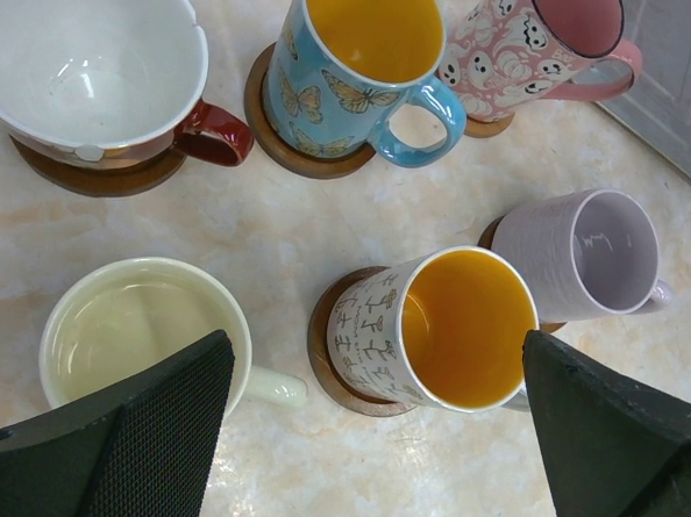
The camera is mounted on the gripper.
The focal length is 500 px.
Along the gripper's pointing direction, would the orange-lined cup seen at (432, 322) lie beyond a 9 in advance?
nope
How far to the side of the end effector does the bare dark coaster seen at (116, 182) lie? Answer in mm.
Just about 163 mm left.
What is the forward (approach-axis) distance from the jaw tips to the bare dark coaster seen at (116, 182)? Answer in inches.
About 7 in, forward only.
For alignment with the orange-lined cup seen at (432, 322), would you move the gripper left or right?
The answer is right.
